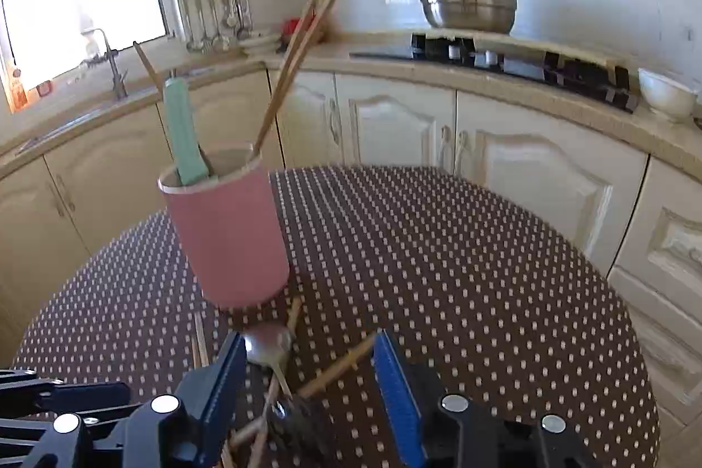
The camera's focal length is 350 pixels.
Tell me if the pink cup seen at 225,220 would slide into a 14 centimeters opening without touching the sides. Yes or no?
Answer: yes
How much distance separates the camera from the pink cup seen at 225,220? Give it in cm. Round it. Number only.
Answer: 23
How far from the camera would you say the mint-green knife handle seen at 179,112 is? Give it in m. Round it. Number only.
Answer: 0.25
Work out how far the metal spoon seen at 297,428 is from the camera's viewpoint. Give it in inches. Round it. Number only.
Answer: 7
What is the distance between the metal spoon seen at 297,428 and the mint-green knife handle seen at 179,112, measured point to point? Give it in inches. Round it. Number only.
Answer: 10
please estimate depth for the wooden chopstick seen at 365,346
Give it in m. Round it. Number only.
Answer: 0.22
